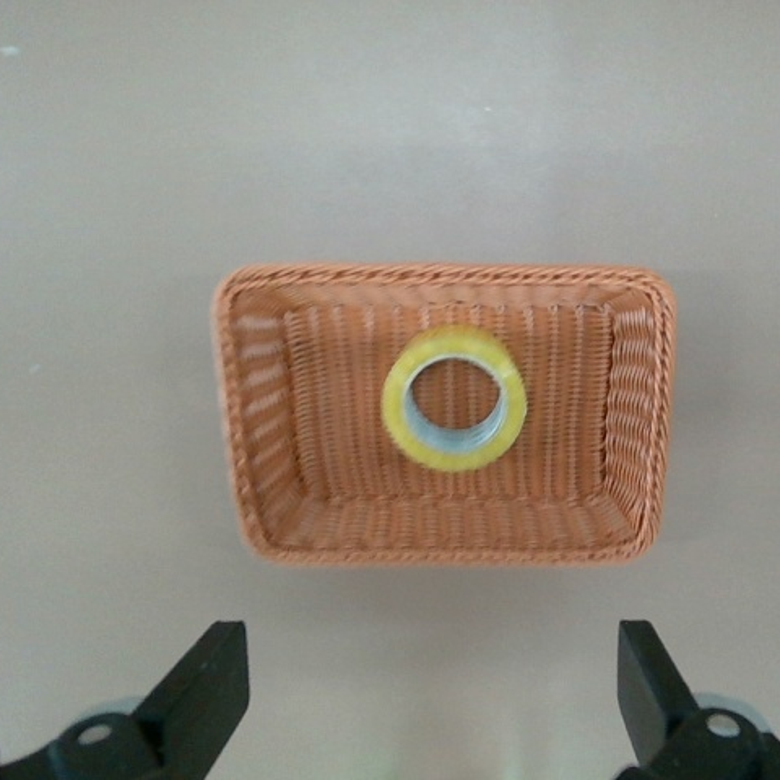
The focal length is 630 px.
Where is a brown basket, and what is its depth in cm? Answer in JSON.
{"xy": [312, 337], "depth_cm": 52.5}
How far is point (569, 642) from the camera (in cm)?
61.5
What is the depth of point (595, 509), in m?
0.56
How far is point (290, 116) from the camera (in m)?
0.49
